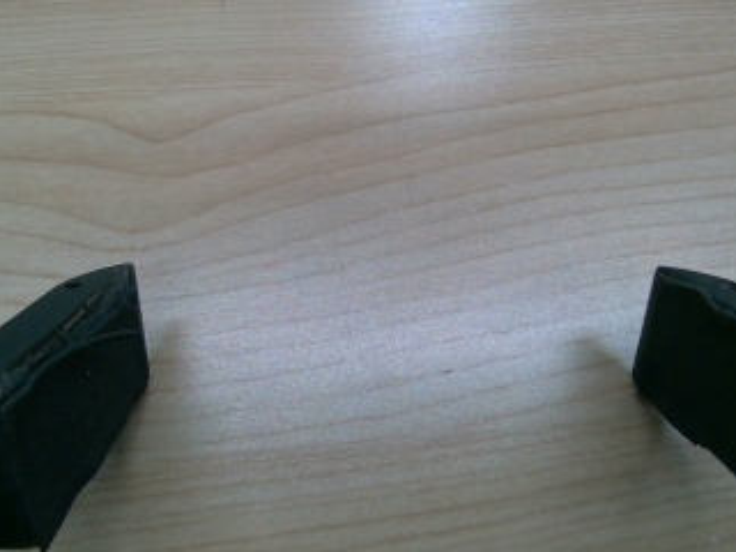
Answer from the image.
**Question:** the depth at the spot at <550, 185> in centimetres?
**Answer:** 11.6cm

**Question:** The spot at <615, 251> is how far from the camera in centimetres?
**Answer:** 11.0cm

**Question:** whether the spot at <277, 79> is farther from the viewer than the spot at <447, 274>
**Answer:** Yes

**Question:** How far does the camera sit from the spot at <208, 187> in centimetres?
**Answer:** 11.2cm

